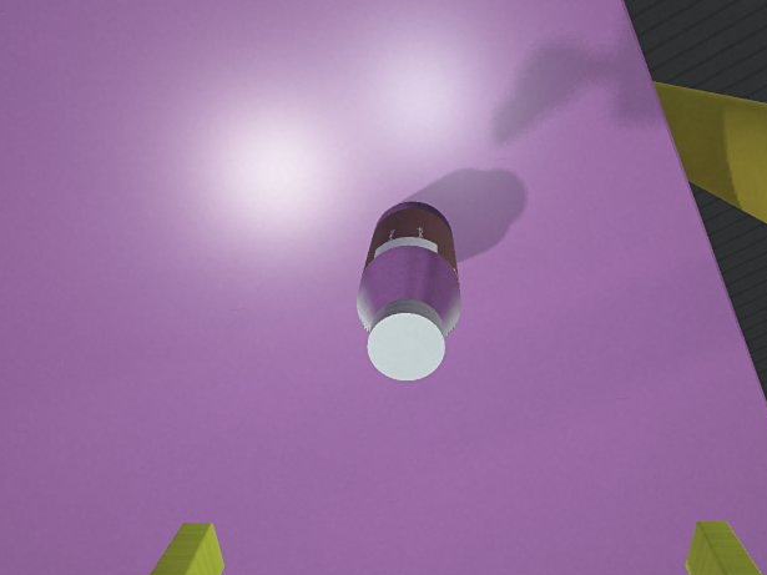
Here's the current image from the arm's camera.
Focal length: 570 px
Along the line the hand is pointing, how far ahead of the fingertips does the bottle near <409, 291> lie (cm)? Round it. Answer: 13 cm
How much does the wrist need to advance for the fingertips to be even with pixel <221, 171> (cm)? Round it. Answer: 23 cm
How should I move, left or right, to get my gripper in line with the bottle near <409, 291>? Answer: left
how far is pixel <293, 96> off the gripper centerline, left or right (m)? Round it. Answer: left 0.08 m
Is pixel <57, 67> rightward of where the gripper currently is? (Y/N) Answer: N
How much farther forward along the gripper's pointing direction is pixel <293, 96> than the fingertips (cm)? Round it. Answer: 23 cm
